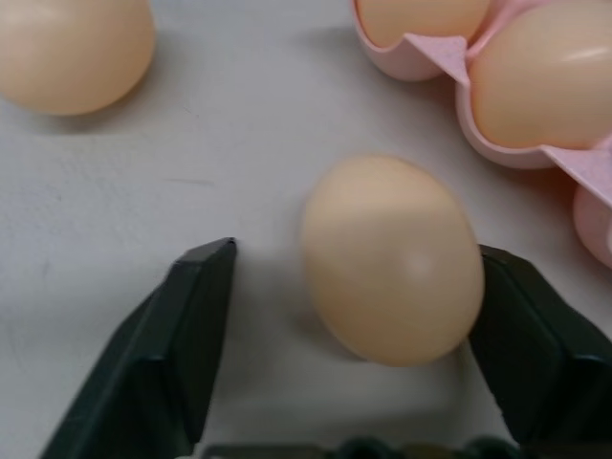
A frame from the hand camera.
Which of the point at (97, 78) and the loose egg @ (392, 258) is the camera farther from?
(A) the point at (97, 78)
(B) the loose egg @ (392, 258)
A

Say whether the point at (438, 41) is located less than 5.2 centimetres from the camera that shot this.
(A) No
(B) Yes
A

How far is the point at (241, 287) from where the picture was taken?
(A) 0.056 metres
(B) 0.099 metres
B

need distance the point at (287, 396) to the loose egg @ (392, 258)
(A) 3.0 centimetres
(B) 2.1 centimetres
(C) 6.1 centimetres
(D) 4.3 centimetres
D

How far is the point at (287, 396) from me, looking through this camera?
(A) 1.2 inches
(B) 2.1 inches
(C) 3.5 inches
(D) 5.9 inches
C

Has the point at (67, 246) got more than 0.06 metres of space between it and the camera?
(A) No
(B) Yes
B

